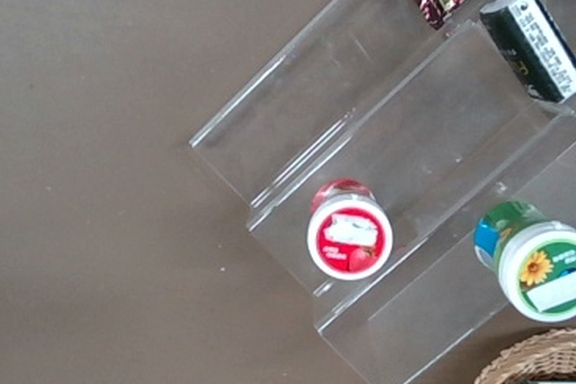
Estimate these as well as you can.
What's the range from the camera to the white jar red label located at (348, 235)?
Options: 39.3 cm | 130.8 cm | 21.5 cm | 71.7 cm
39.3 cm
